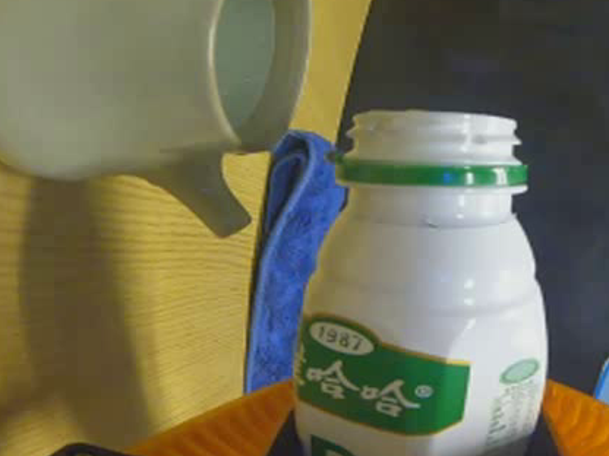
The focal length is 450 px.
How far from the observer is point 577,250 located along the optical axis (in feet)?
1.426

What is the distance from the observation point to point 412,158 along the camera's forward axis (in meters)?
0.085

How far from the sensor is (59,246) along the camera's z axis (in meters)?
0.149

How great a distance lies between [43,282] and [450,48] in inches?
20.34

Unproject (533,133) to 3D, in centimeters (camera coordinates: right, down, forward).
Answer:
(26.0, -12.7, 45.3)

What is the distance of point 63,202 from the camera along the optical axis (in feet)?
0.487

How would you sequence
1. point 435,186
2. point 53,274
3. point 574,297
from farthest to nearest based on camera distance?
point 574,297 → point 53,274 → point 435,186

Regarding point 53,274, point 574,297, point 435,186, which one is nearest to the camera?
point 435,186

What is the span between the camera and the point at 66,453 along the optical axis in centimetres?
7.6

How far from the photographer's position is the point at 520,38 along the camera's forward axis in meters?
0.464

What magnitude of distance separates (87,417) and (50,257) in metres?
0.084

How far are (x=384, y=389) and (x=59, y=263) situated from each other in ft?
0.432

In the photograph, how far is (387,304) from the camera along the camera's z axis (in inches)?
3.30

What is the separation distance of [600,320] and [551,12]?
0.467 metres

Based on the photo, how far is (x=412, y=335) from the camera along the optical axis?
81mm

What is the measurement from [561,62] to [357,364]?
21.45 inches

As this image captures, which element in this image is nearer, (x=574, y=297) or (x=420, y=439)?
(x=420, y=439)

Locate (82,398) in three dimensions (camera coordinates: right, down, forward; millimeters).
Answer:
(-103, 83, 161)

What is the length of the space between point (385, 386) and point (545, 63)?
536 millimetres

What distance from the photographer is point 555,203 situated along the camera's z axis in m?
0.443

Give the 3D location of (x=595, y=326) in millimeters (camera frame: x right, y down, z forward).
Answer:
(335, 134, 426)

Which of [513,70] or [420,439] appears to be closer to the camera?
[420,439]
